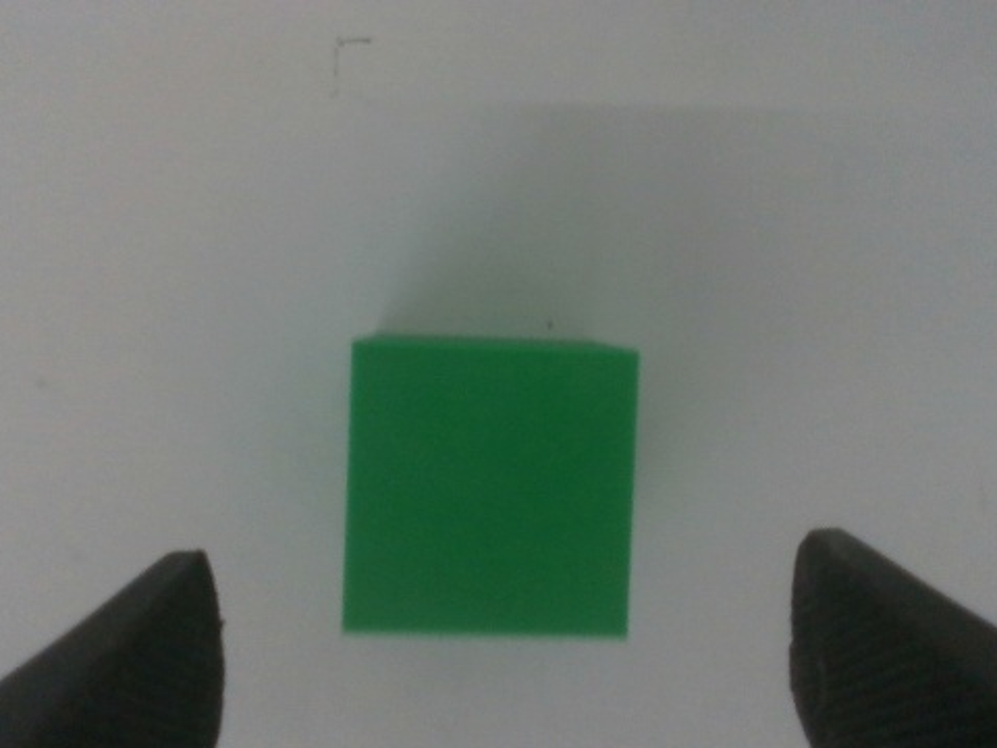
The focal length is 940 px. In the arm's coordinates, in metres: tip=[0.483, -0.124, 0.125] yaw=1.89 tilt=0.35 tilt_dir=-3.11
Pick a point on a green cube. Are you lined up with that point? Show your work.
Green cube: pixel (491, 418)
Spot straight below the gripper: (484, 548)
Offset right in the picture ≈ 0.002 m
Offset up in the picture ≈ 0.022 m
Picture right, in the arm's axes = (cos(yaw), sin(yaw)) = (cos(1.89), sin(1.89)) = (-0.314, 0.949)
Picture up, in the arm's axes = (-sin(yaw), cos(yaw)) = (-0.949, -0.314)
Move = offset right × picture right + offset up × picture up = 0.002 × (-0.314, 0.949) + 0.022 × (-0.949, -0.314) = (-0.022, -0.005) m
Goal = tip + move = (0.483, -0.124) + (-0.022, -0.005) = (0.461, -0.129) m
Length of the move = √((-0.022)² + (-0.005)²) = 0.023 m
Lined up (within 0.02 m)? 0.023 ≥ 0.02, so no
